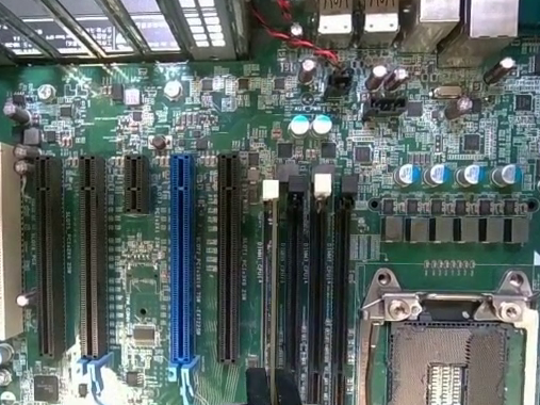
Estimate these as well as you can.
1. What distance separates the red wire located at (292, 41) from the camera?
16.5 cm
